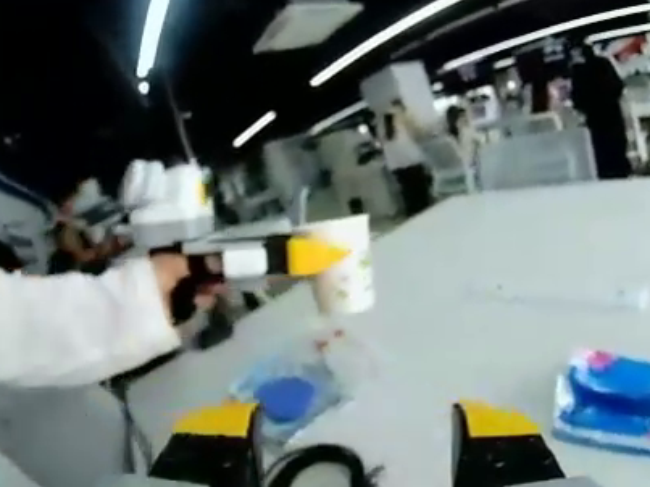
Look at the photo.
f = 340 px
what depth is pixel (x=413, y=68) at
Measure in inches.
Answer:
142.5
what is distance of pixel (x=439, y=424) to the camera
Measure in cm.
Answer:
28.9
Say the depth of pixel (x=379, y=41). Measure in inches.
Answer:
146.1
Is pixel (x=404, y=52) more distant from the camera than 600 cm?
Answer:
no
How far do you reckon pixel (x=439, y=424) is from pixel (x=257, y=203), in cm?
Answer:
465.9
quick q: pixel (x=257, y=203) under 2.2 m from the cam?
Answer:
no
